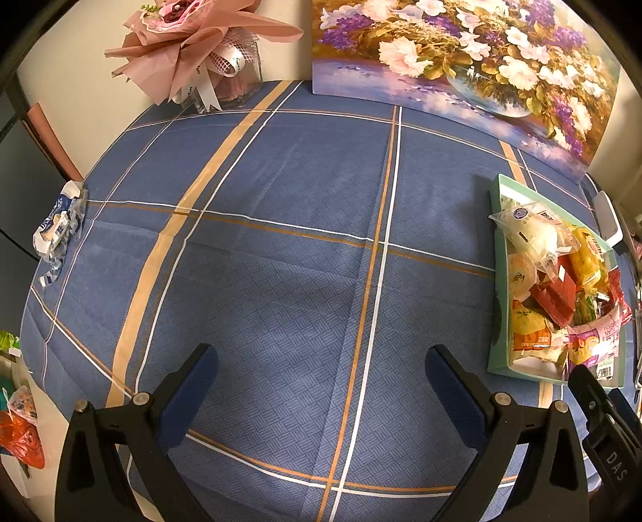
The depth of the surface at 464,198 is 0.247m.
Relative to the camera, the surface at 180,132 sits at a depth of 0.340m.
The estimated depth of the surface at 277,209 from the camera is 0.247m.
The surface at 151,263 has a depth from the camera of 0.228m.
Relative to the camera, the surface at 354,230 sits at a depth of 0.232m.
